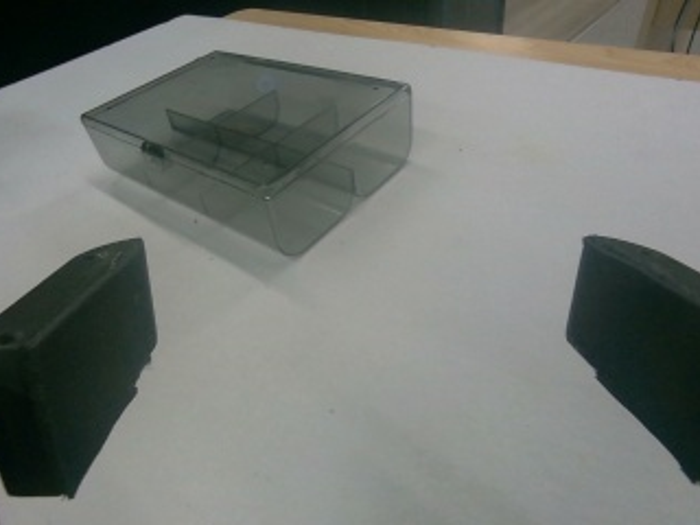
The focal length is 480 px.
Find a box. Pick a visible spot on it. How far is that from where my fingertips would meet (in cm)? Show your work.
Where the fingertips would meet: pixel (364, 290), depth ≈ 11.2 cm
Box: pixel (274, 158), depth ≈ 30.1 cm
Forward = object depth - fingertip depth = 30.1 - 11.2 = 18.9 cm
Right of the fingertips ≈ -4.2 cm
Down from the fingertips ≈ -7.2 cm
Distance = √(forward² + right² + down²) = √(18.9² + (-4.2)² + (-7.2)²) = 20.7 cm
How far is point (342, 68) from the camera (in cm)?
44.0
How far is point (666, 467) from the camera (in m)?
0.151
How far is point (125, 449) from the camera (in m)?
0.184
